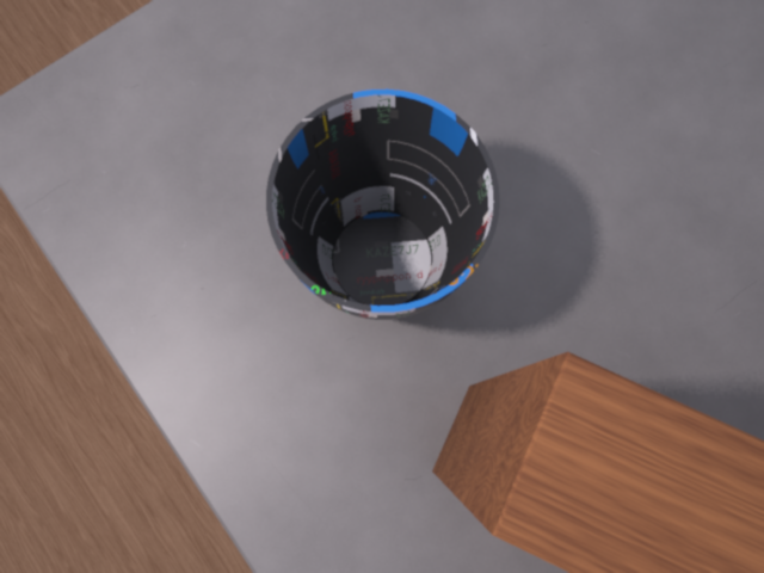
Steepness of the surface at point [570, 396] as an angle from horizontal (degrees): 0
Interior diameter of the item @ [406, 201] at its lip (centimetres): 8.5
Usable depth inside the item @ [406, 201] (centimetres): 10.2
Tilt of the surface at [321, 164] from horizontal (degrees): 83
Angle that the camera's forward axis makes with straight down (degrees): 11
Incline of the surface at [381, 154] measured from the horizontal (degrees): 81
